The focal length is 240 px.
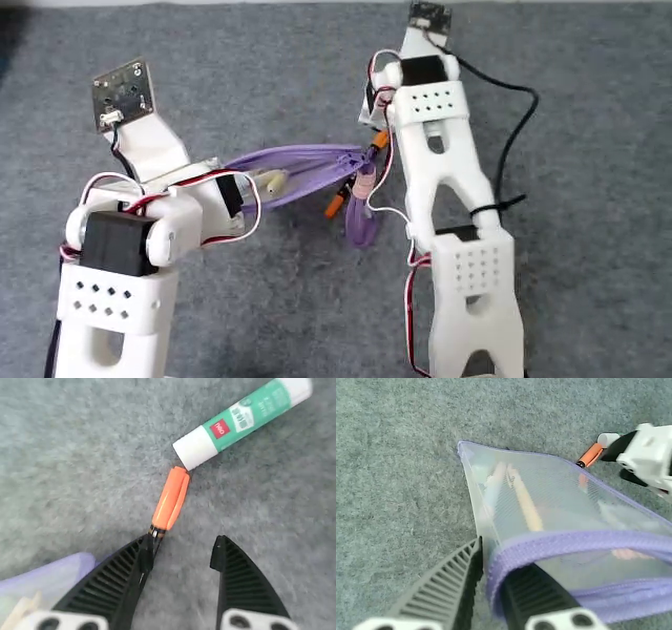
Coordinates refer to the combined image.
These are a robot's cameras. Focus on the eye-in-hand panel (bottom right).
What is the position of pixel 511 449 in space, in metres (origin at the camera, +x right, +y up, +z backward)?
(0.010, 0.066, -0.300)

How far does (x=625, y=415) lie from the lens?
36.3cm

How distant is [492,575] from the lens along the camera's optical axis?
4.25 inches

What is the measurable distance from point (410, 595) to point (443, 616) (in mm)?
17

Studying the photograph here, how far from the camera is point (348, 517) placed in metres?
0.24

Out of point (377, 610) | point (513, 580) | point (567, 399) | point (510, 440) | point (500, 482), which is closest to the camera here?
point (513, 580)

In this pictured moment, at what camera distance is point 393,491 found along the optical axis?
0.826 ft

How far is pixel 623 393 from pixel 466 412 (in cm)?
24.4

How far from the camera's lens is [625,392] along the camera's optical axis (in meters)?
0.37

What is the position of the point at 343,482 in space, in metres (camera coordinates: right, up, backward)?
(-0.157, 0.021, -0.238)

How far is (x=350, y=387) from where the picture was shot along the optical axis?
9.86 inches

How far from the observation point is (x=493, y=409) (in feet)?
0.98

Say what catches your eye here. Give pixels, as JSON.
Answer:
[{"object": "clear mesh pouch", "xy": [557, 515]}]

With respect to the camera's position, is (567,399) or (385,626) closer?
(385,626)

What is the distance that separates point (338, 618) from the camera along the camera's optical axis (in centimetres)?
22.4

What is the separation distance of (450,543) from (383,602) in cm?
8.3

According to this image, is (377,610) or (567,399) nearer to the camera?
(377,610)

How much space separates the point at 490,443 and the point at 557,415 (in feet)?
0.34
